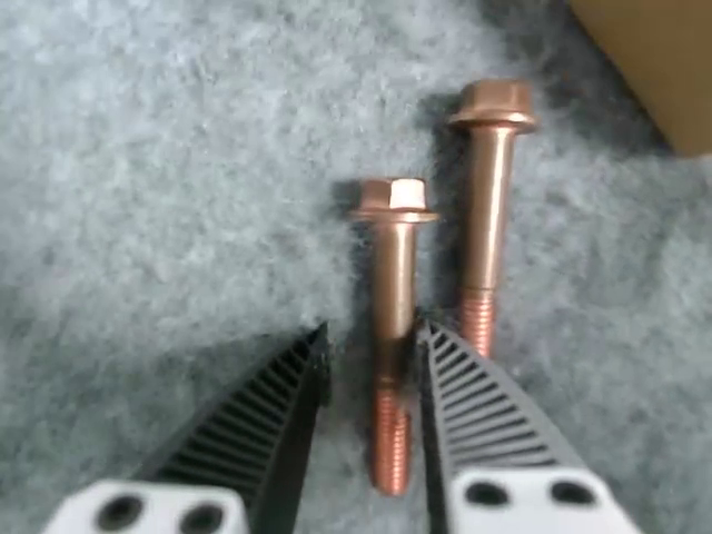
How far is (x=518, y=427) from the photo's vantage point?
0.287 feet

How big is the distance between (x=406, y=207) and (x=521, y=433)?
0.050 metres

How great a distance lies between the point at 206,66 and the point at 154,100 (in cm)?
1.5

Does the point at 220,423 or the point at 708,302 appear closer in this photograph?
the point at 220,423

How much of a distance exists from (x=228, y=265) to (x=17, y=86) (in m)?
0.064

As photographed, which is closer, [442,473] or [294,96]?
[442,473]

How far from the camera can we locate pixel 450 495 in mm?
73

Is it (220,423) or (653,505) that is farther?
(653,505)

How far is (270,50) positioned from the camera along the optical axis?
4.54 inches

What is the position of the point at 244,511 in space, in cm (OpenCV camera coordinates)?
(-1.7, 3.6, 7.5)

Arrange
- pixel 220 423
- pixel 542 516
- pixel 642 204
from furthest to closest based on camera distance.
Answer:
1. pixel 642 204
2. pixel 220 423
3. pixel 542 516

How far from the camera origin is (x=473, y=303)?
113 millimetres

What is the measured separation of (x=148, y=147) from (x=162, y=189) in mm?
10

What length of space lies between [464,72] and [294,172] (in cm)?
4.5

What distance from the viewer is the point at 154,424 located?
123 millimetres

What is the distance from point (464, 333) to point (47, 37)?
119mm

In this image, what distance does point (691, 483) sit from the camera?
0.123m

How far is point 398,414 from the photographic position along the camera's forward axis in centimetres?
11.8

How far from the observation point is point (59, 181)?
11.9cm

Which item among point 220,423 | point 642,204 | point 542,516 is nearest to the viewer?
point 542,516

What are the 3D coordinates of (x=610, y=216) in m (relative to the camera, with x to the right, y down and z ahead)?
(0.059, -0.012, 0.117)

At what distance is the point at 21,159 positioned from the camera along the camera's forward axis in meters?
0.118

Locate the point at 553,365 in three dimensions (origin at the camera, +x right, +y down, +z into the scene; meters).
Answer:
(0.047, 0.023, 0.120)
